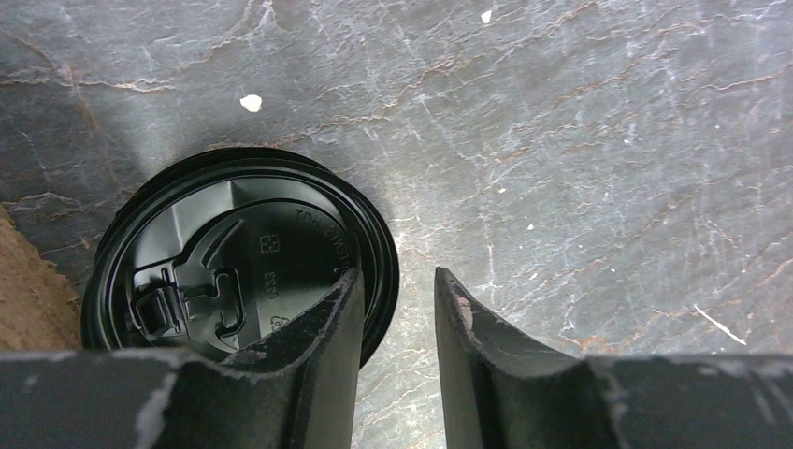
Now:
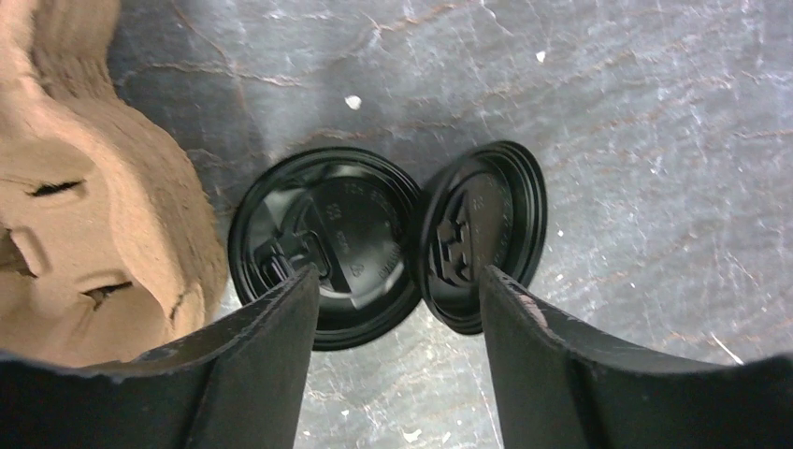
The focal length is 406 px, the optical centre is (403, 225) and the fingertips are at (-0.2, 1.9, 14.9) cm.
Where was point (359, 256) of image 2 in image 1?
[286, 307]
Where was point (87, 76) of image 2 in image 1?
out of view
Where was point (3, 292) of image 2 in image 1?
out of view
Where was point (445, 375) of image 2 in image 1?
[418, 403]
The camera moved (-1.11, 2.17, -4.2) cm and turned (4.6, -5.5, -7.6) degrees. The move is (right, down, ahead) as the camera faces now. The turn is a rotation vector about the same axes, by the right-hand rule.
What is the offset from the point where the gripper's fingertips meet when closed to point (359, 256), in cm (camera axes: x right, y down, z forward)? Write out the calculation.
Same point in image 1: (286, 307)
Lens distortion: small
Without the rotation = (286, 307) rotated by (-4.6, 5.5, 7.6) degrees = (314, 325)
Disparity in y = 325 - 256 = 69 px
Pixels from centre = 325 - 225 = 100 px
Depth = (focal length * move down - pixels from centre * move ahead) / disparity = (406 * 2.17 - 100 * (-4.2)) / 69 = (881.02 - (-420)) / 69 = 1301.02 / 69 = 18.9 cm
Right of the camera = (x - centre x) * depth / focal length = (359 - 403) * 18.9 / 406 = -2.0 cm
Down from the camera = (y - centre y) * depth / focal length = (256 - 225) * 18.9 / 406 = 1.4 cm
Offset = (right, down, depth) - fingertips = (-2.0, 1.4, 18.9) - (-0.2, 1.9, 14.9) = (-1.8, -0.5, 4.0) cm
Between the fingers? no
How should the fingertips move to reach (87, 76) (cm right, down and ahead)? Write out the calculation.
Same point in image 1: out of view, so can't triangulate
Depth ≈ 13.2 cm
Right of the camera = (x - centre x) * depth / focal length = (87 - 403) * 13.2 / 406 = -10.3 cm
Down from the camera = (y - centre y) * depth / focal length = (76 - 225) * 13.2 / 406 = -4.8 cm
Offset = (right, down, depth) - fingertips = (-10.3, -4.8, 13.2) - (-0.2, 1.9, 14.9) = (-10.1, -6.7, -1.7) cm
Between the fingers? no
